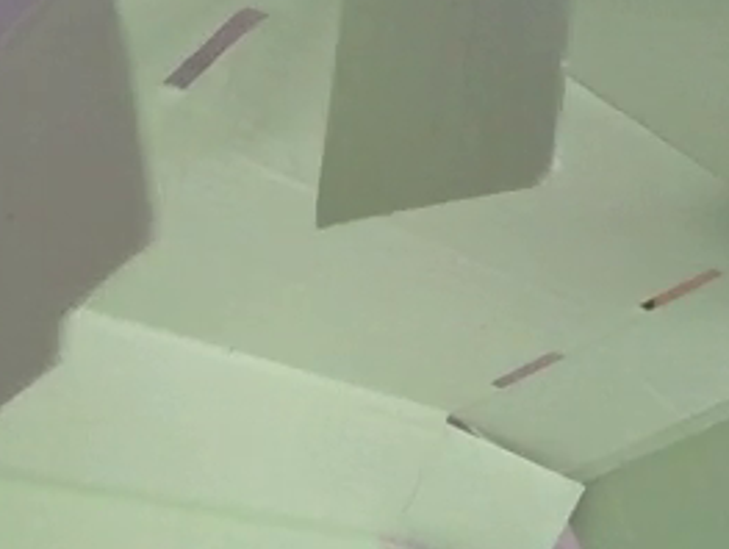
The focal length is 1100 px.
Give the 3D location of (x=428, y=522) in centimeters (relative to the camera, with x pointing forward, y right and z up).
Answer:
(30.4, 1.7, -6.8)

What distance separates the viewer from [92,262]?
0.352 feet

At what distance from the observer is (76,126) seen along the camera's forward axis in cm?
11.5

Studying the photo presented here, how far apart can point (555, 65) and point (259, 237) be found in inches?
3.91

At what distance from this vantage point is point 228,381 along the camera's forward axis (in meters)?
0.250

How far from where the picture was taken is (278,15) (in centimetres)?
15.6

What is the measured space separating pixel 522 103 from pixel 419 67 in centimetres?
1.8

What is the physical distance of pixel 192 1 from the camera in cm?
14.3

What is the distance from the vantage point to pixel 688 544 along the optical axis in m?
0.299

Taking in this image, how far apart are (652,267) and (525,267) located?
2.8 centimetres

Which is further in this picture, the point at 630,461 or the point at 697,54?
the point at 630,461

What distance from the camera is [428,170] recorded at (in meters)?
0.133

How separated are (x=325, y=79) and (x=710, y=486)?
0.177 metres

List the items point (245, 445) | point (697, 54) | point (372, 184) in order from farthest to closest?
point (245, 445), point (697, 54), point (372, 184)

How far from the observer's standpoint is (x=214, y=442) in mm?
255

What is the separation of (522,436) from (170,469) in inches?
3.99

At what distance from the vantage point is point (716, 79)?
182 millimetres

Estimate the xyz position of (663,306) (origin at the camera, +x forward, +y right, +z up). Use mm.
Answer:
(253, 66, -7)

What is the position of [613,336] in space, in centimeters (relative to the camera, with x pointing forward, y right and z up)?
(26.2, 5.7, -1.4)

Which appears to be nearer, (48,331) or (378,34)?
(48,331)

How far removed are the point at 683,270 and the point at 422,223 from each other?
6.3cm

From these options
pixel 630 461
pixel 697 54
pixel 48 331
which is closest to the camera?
pixel 48 331

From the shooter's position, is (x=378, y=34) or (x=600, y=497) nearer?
(x=378, y=34)
